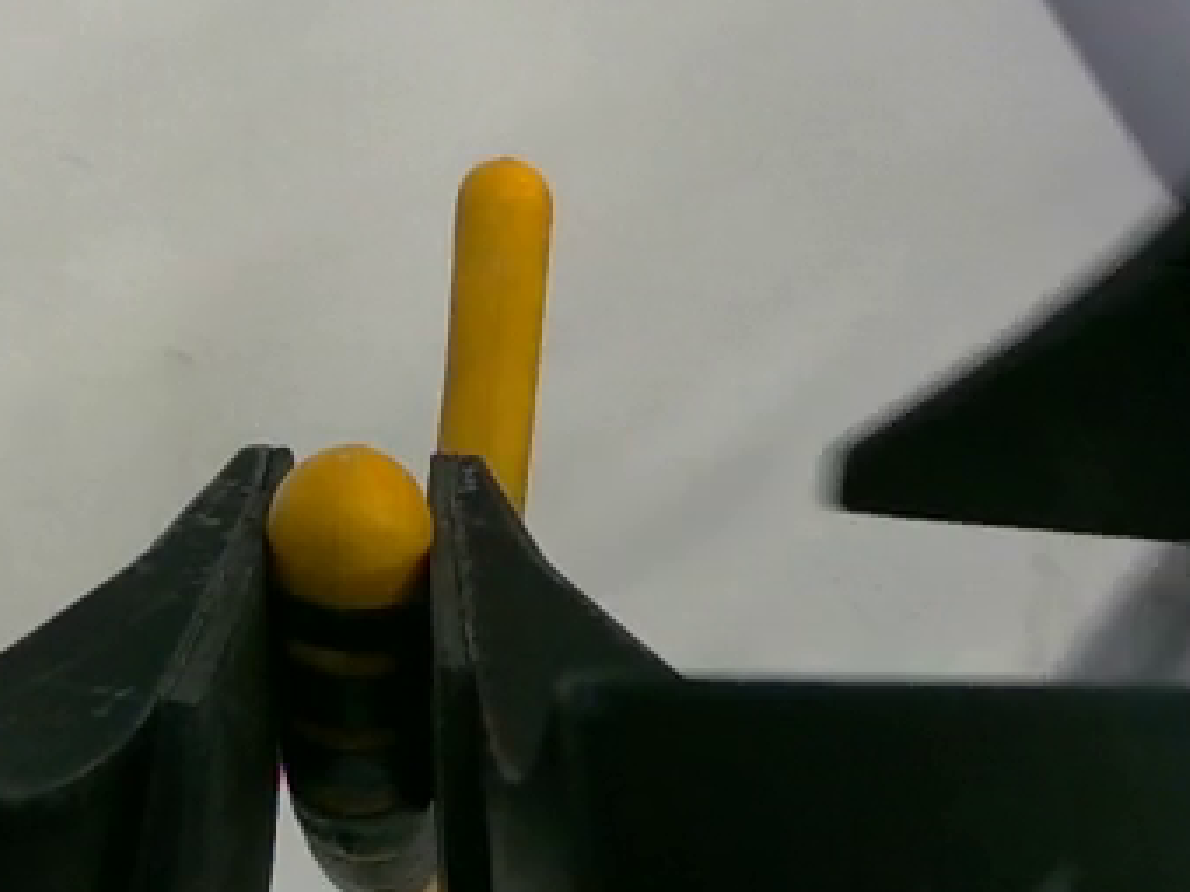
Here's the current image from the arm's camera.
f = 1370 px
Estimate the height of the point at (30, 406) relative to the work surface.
It's 0.0 cm up.

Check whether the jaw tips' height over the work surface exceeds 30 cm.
no

